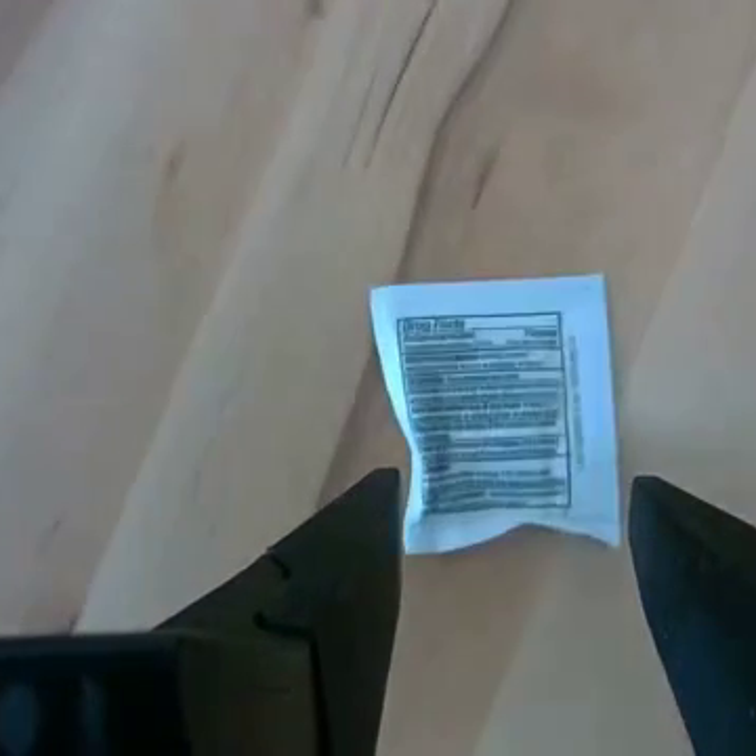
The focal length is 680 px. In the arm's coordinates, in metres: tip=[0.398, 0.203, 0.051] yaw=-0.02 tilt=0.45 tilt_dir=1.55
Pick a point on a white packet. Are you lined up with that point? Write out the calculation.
White packet: pixel (490, 345)
Spot straight below the gripper: (511, 491)
Offset right in the image ≈ -0.004 m
Offset up in the image ≈ 0.030 m
Image right, in the arm's axes = (cos(yaw), sin(yaw)) = (cos(-0.02), sin(-0.02)) = (1.000, -0.020)
Image up, in the arm's axes = (-sin(yaw), cos(yaw)) = (0.020, 1.000)
Move = offset right × image right + offset up × image up = -0.004 × (1.000, -0.020) + 0.030 × (0.020, 1.000) = (-0.003, 0.030) m
New position = tip + move = (0.398, 0.203) + (-0.003, 0.030) = (0.395, 0.233) m
Length of the move = √((-0.003)² + 0.030²) = 0.030 m
Lined up (within 0.02 m)? 0.030 ≥ 0.02, so no
